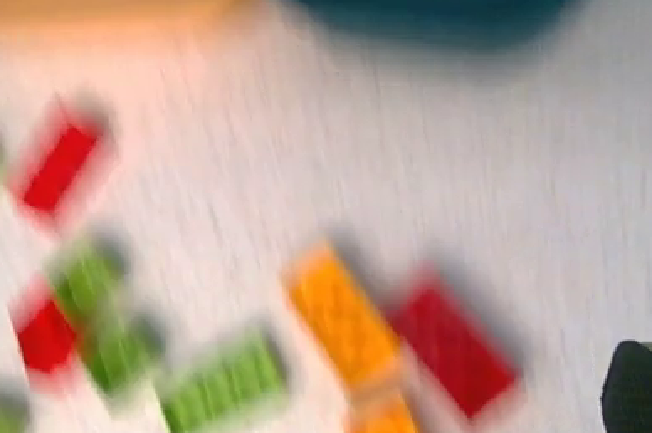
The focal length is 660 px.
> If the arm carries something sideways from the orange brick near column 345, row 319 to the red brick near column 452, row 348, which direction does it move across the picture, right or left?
right
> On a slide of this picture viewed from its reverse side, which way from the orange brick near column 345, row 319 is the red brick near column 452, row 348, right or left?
left
